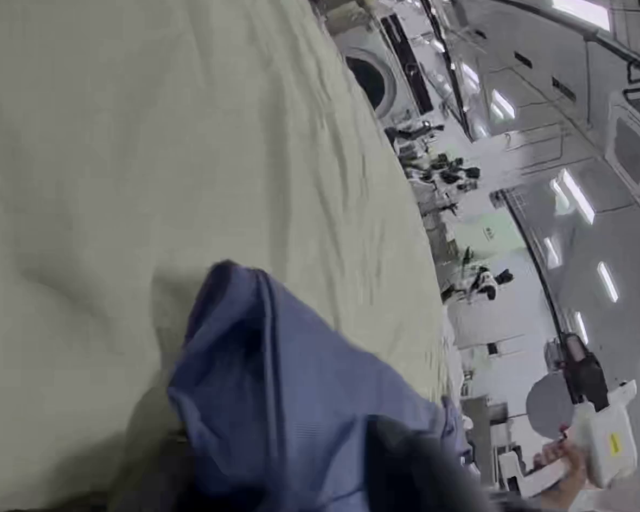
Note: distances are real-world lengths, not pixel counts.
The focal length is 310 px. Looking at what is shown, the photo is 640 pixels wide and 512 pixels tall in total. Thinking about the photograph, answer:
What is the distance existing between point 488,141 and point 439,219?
123.49 inches

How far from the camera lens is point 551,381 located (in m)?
3.027

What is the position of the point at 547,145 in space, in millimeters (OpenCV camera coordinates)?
(5254, -2643, 5670)

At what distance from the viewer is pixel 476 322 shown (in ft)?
15.238

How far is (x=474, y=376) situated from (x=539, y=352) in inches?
82.76

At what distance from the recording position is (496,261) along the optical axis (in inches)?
186.74

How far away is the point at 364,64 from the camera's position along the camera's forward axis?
52.01 inches

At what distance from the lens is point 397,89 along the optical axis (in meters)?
1.398

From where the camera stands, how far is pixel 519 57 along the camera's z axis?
6.587 metres

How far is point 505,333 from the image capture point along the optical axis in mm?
4352

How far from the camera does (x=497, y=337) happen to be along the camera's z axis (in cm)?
439.1

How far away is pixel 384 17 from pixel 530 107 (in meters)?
7.654

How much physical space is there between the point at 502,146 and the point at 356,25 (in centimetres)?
653.6

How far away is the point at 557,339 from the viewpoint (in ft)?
23.419

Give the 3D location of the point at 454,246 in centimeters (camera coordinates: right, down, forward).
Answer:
(236.2, -19.6, 512.2)

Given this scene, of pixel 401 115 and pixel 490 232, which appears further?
pixel 490 232

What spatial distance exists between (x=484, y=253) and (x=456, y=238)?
0.609 m

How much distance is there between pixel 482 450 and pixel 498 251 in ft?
10.744

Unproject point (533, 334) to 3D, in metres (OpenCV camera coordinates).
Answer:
(6.298, 2.132, 7.517)
